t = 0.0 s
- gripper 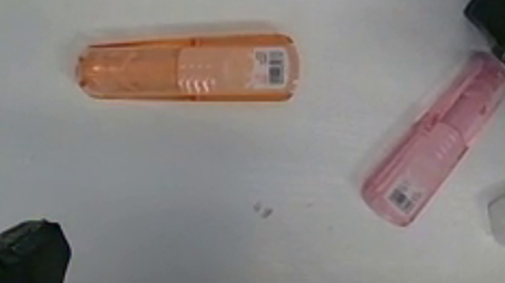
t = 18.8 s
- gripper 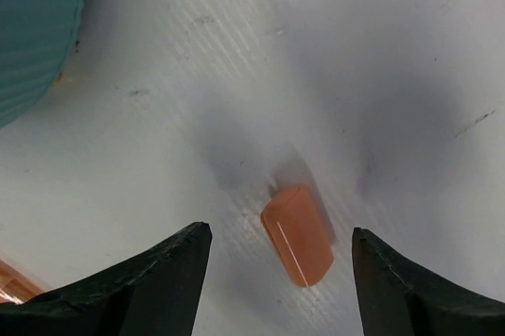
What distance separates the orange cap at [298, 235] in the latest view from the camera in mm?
155
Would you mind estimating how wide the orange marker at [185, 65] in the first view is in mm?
24
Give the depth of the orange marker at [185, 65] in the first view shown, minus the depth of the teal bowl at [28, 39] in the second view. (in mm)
226
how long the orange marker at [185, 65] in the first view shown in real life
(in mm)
85
